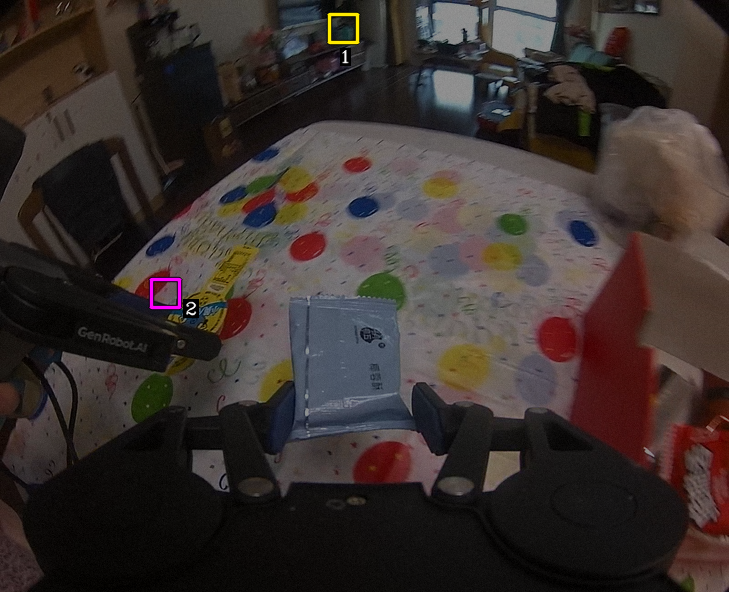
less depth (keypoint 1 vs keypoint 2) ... Keypoint 2
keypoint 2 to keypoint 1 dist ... 438.7cm
